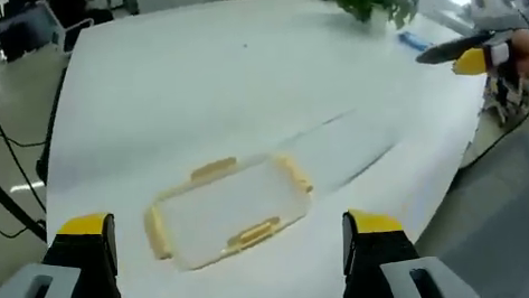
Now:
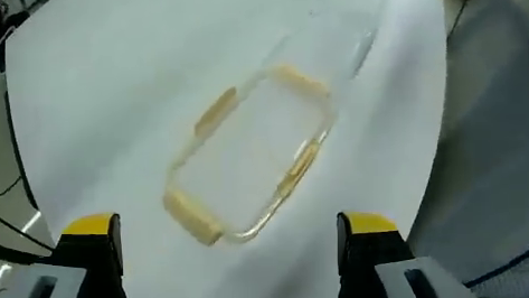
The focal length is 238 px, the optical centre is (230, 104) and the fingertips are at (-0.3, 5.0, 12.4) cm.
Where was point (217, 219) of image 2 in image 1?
[173, 244]
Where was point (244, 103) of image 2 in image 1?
[239, 173]
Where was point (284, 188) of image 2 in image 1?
[233, 246]
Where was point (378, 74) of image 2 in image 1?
[369, 188]
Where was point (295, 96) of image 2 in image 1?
[282, 183]
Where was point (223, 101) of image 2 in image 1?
[220, 165]
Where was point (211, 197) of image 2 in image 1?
[179, 228]
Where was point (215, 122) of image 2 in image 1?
[209, 178]
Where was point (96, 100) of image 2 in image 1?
[132, 121]
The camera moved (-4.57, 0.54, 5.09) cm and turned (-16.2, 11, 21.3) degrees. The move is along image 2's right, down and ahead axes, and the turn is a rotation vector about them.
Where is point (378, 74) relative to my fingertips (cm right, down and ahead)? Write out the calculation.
In image 1: (369, 188)
Lens distortion: noticeable, but triangulation still works here
Corrected for the turn = (369, 188) rotated by (16.2, -11, -21.3) degrees = (318, 74)
Parallax in x = 318 - 378 = -60 px
Pixels from centre = 318 - 230 = 88 px
Depth = (focal length × move right - pixels from centre × move ahead) / parallax = (238 × (-4.57) - 88 × 5.09) / (-60) = (-1087.66 - 447.92) / (-60) = -1535.58 / (-60) = 25.6 cm
Right of the camera ≈ 18.7 cm
Down from the camera ≈ -3.8 cm
From the fingertips = (right, down, depth) - fingertips = (18.7, -3.8, 25.6) - (-0.3, 5.0, 12.4) = (19.0, -8.8, 13.2) cm
Between the fingers? no
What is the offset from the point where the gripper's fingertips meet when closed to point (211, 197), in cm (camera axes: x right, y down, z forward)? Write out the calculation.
In image 1: (179, 228)
Lens distortion: noticeable, but triangulation still works here
Corrected for the turn = (179, 228) rotated by (16.2, -11, -21.3) degrees = (172, 173)
Parallax in x = 172 - 211 = -39 px
Pixels from centre = 172 - 230 = -58 px
Depth = (focal length × move right - pixels from centre × move ahead) / parallax = (238 × (-4.57) - (-58) × 5.09) / (-39) = (-1087.66 - (-295.22)) / (-39) = -792.44 / (-39) = 20.3 cm
Right of the camera ≈ -1.7 cm
Down from the camera ≈ 8.4 cm
From the fingertips = (right, down, depth) - fingertips = (-1.7, 8.4, 20.3) - (-0.3, 5.0, 12.4) = (-1.4, 3.4, 7.9) cm
Between the fingers? no
